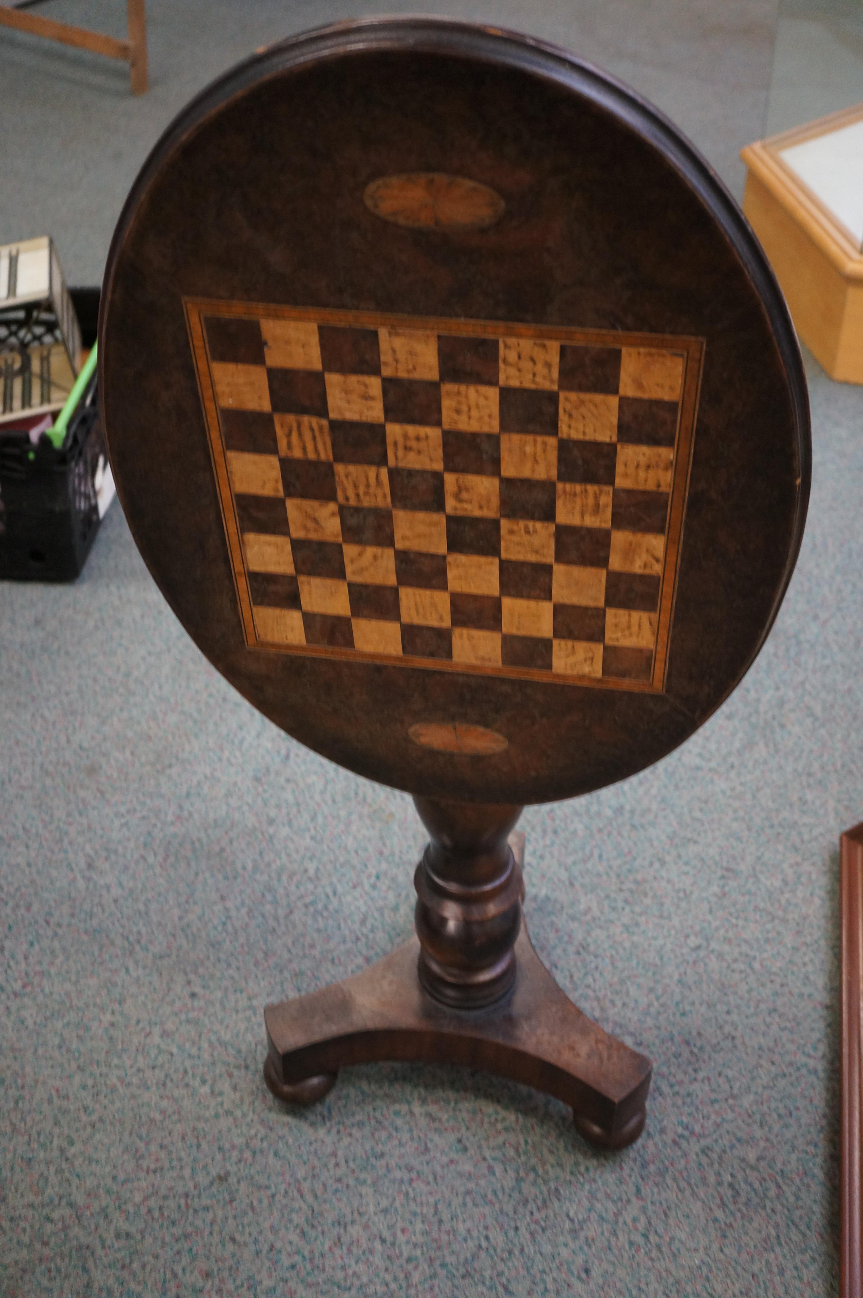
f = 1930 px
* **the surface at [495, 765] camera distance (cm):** 164
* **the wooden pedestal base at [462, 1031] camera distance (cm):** 191
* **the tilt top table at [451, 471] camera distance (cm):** 144
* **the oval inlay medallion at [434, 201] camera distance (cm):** 130
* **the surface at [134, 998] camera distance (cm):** 209
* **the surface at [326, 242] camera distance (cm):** 134
